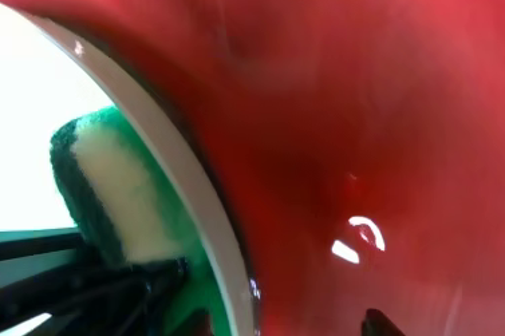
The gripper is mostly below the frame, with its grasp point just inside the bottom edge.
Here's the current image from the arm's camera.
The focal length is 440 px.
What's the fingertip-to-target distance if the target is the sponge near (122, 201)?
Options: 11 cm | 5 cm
5 cm
